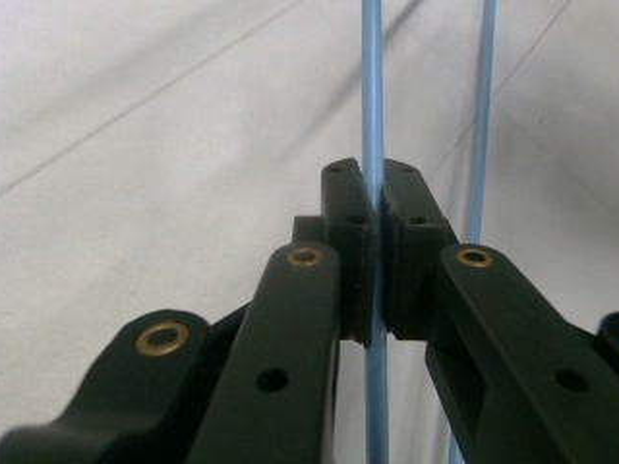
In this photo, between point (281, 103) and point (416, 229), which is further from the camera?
point (281, 103)

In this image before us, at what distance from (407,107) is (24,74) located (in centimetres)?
13.8

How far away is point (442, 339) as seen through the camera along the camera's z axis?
0.08 meters

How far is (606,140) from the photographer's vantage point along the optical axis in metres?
0.21

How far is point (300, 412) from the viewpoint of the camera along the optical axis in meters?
0.05

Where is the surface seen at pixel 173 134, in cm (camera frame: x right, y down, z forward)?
(-4.5, -3.3, 14.4)

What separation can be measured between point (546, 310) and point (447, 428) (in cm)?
8.6

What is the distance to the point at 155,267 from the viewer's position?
12.7 centimetres

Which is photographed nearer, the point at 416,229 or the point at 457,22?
the point at 416,229

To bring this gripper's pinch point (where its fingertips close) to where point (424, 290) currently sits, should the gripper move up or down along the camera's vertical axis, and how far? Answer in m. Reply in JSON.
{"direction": "down", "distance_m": 0.017}

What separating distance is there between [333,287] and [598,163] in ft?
0.65

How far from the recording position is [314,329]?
6.1 centimetres

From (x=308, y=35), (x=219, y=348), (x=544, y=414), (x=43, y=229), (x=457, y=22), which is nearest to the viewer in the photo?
(x=544, y=414)

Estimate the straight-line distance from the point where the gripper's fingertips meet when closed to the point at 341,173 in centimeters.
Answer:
1.2

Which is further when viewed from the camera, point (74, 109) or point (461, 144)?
point (461, 144)

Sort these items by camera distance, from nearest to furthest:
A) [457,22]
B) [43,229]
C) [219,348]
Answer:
[219,348] → [43,229] → [457,22]

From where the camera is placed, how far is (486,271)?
0.07 metres

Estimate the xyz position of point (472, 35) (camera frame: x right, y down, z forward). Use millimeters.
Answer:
(84, -101, 210)

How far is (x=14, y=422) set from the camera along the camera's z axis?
105 millimetres

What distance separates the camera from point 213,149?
14.6 cm

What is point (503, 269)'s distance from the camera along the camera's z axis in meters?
0.07

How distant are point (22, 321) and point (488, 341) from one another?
0.11 m

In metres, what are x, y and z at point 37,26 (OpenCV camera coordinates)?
(-0.090, -0.069, 0.146)

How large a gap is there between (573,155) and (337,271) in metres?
0.18

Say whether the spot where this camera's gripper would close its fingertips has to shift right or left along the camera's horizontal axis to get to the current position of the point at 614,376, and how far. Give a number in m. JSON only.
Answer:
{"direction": "right", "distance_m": 0.027}

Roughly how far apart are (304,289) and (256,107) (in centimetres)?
10.5

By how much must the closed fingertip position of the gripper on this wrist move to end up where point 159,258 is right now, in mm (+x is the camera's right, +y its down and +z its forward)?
(-57, 12, 21)
